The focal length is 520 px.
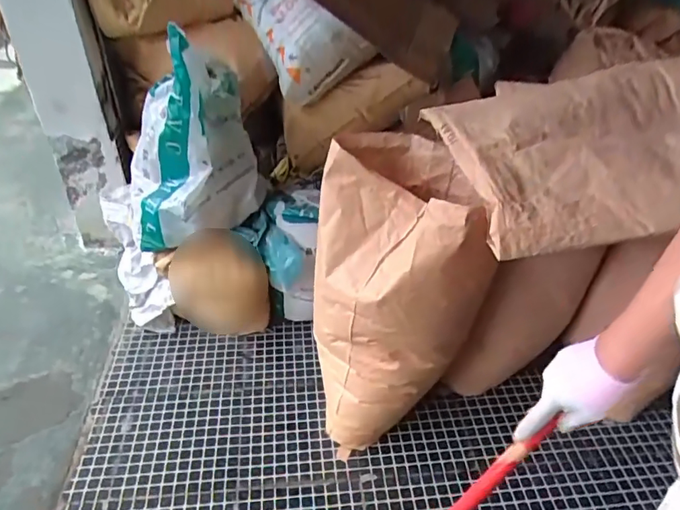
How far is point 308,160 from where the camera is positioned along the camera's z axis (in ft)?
5.207

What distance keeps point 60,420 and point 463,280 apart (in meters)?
1.117

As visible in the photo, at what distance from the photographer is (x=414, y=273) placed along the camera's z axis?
1.048m

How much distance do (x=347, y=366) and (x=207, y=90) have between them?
34.19 inches

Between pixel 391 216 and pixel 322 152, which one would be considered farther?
pixel 322 152

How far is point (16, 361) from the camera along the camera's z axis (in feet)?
5.149

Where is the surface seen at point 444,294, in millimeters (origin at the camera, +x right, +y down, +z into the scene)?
(227, 85, 1118)

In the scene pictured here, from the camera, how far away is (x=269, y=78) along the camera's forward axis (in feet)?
5.247

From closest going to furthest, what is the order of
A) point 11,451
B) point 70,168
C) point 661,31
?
point 11,451 < point 70,168 < point 661,31

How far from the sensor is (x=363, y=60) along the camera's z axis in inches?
60.03

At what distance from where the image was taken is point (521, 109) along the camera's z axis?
3.918ft

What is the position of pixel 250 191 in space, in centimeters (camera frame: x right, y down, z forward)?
(-25.9, -18.5, 149.8)

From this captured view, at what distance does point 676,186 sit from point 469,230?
0.421 m

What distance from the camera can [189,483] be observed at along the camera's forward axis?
1.238 m

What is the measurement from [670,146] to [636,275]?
334 millimetres

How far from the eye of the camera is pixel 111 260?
192.6cm

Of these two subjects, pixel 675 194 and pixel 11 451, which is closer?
pixel 675 194

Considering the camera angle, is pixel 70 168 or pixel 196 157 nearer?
pixel 196 157

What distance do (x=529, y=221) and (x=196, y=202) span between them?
0.842 m

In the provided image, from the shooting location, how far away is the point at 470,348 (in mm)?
1388

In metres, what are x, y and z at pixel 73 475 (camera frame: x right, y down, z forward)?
(-0.641, 0.531, 1.238)

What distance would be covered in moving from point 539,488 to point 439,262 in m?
0.496

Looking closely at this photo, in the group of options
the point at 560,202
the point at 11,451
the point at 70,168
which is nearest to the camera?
the point at 560,202
